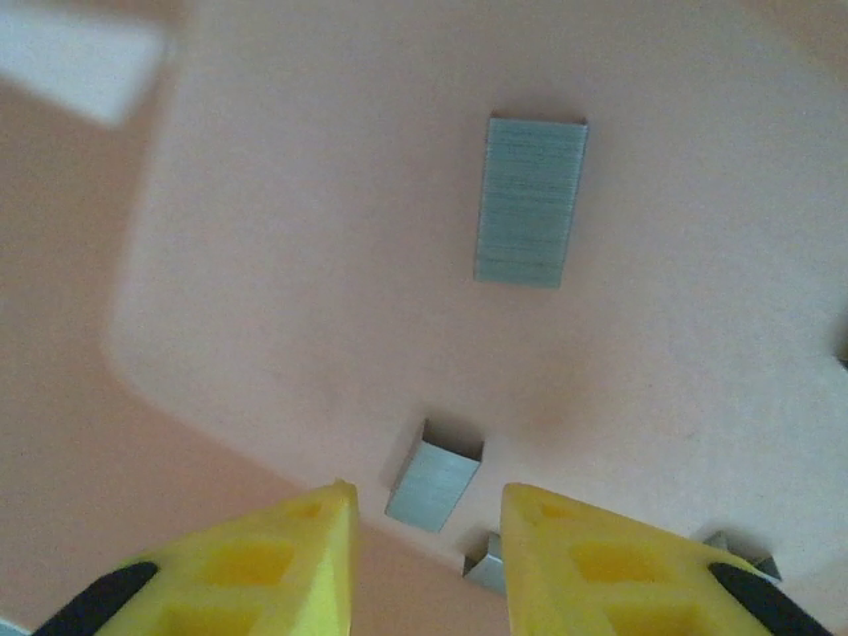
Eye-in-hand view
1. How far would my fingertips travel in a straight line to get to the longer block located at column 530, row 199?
~2.3in
